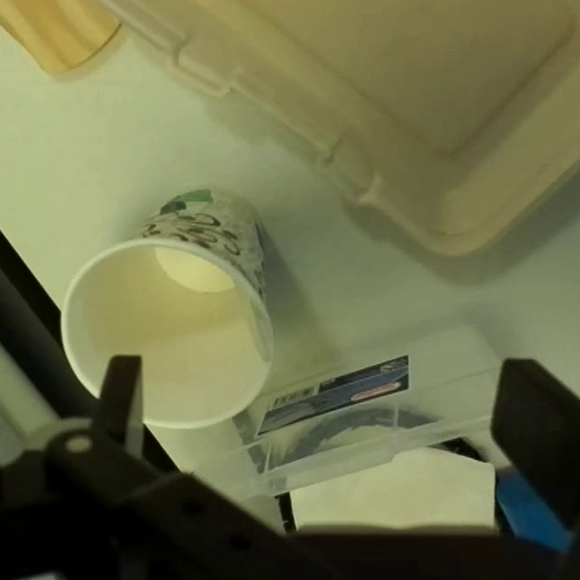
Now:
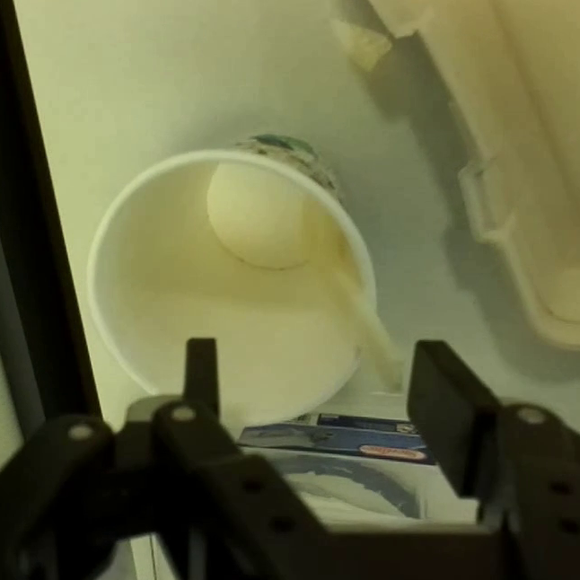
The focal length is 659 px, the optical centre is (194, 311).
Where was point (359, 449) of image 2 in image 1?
[350, 399]
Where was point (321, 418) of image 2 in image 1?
[322, 386]
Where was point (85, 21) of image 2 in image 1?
[16, 173]
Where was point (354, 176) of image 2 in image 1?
[254, 195]
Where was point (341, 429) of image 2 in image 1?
[336, 389]
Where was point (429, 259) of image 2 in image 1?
[342, 230]
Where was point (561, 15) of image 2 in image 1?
[336, 20]
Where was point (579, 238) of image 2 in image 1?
[442, 166]
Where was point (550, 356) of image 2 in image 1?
[476, 262]
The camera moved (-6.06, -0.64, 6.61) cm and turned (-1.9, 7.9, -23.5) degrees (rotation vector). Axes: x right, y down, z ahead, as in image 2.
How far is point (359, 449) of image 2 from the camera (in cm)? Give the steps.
Match in image 1: (350, 399)
Lens distortion: small
With the camera's turn undone = (350, 399) rotated by (1.9, -7.9, 23.5) degrees = (216, 411)
Disparity in x = 216 - 359 = -143 px
Pixels from centre = 216 - 194 = 22 px
Depth = (focal length · move right - pixels from centre · move ahead) / disparity = (659 · (-6.06) - 22 · 6.61) / (-143) = (-3993.54 - 145.42) / (-143) = -4138.96 / (-143) = 28.9 cm
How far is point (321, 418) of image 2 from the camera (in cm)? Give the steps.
Match in image 1: (322, 386)
Lens distortion: small
With the camera's turn undone = (322, 386) rotated by (1.9, -7.9, 23.5) degrees = (197, 389)
Disparity in x = 197 - 321 = -124 px
Pixels from centre = 197 - 194 = 3 px
Depth = (focal length · move right - pixels from centre · move ahead) / disparity = (659 · (-6.06) - 3 · 6.61) / (-124) = (-3993.54 - 19.83) / (-124) = -4013.37 / (-124) = 32.4 cm
